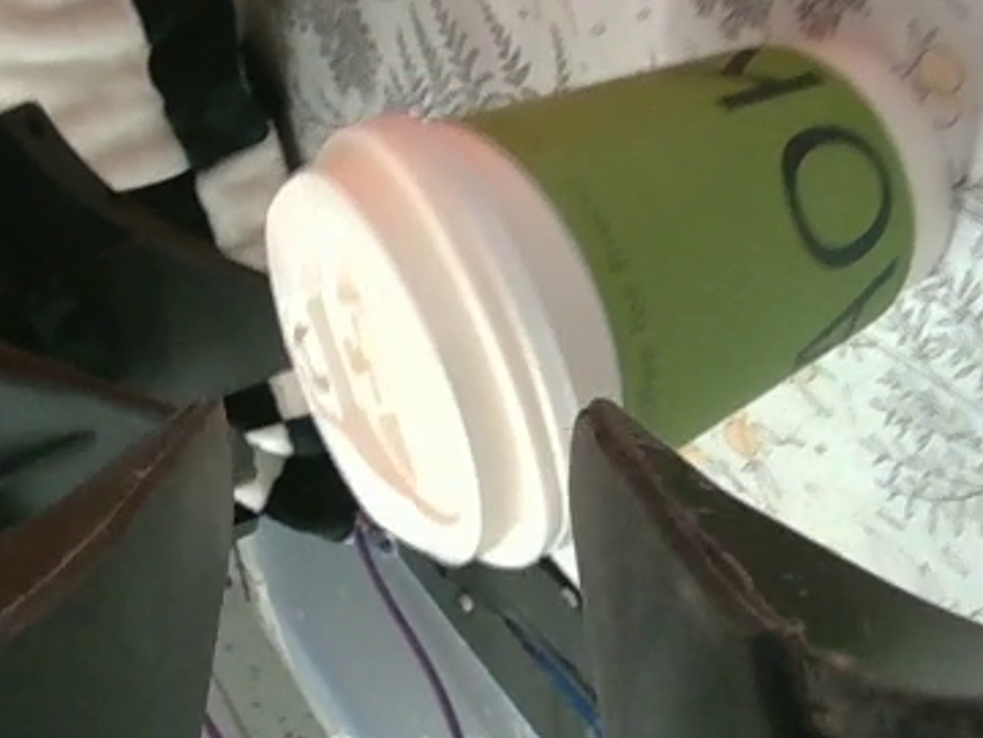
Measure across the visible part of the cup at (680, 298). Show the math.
Physical size ≈ 13.7 cm
Edges: (296, 370), (941, 250)
Size in pixels = √((941 − 296)² + (370 − 250)²) = 656 px
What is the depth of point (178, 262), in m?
0.324
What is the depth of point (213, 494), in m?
0.130
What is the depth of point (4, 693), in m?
0.066
